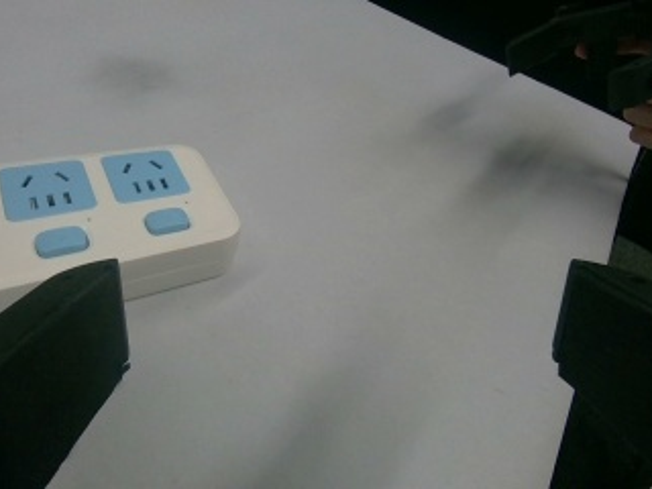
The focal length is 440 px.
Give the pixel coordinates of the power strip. x=21, y=239
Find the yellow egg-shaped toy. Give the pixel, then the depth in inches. Not in this picture
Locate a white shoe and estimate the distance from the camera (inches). No white shoe visible
